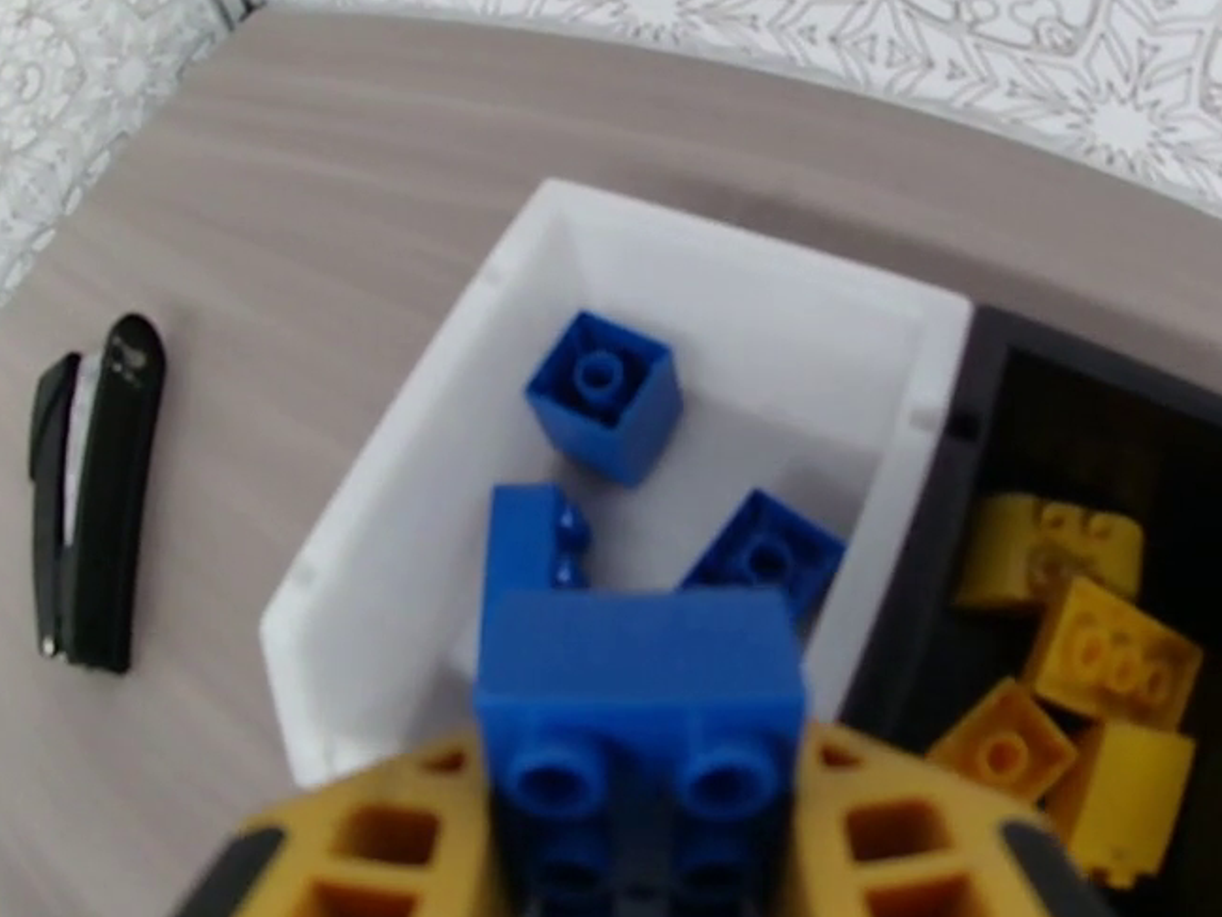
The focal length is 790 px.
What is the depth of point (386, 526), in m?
0.181
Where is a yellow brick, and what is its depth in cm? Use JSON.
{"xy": [1115, 808], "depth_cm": 14.6}
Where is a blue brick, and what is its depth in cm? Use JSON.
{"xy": [603, 394], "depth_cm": 22.1}
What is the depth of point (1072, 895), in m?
0.047
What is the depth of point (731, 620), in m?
0.076
